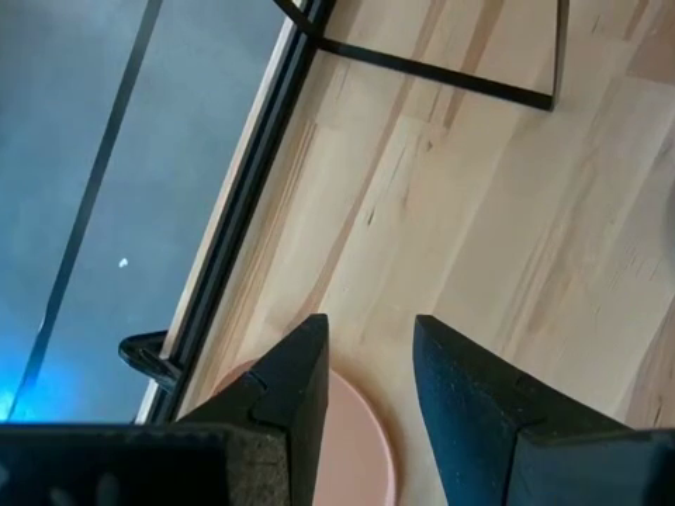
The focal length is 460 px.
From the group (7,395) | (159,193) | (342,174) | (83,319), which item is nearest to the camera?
(342,174)

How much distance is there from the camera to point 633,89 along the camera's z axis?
0.998ft

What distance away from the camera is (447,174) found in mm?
352

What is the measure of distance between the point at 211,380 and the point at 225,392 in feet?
1.283

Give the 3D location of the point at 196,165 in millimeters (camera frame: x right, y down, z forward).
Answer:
(-486, -302, 1563)

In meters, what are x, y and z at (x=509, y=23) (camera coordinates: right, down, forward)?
(0.129, -0.172, 0.340)

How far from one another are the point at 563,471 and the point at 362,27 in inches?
15.87

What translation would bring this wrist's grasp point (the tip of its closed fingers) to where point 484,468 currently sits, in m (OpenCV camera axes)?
(0.013, 0.012, -0.042)

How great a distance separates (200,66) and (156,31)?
28.1cm

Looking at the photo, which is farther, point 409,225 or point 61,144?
point 61,144

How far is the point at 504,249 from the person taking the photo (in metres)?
0.332

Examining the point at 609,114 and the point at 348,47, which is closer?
the point at 609,114

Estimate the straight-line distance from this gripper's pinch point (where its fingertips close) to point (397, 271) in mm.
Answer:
257

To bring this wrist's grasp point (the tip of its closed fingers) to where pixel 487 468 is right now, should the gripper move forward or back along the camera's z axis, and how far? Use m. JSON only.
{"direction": "back", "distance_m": 0.042}

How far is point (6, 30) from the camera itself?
2.080 meters

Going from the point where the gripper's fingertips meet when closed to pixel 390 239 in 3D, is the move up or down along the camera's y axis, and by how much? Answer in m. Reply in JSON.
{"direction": "up", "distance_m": 0.031}

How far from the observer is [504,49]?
0.340 m

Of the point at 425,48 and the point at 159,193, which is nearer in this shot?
the point at 425,48

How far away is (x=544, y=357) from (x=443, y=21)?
26.7cm

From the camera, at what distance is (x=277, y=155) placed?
0.416 meters

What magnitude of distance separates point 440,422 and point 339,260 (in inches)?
11.84

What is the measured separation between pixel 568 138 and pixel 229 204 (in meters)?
0.277

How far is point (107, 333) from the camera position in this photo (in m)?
1.703

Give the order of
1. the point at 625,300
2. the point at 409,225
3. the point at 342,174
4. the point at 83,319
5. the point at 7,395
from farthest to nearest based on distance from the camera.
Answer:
1. the point at 7,395
2. the point at 83,319
3. the point at 342,174
4. the point at 409,225
5. the point at 625,300

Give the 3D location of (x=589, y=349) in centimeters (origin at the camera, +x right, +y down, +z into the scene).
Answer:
(17.0, 6.5, 30.5)

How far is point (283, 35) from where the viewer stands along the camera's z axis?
0.409 m

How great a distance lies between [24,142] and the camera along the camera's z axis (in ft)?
6.488
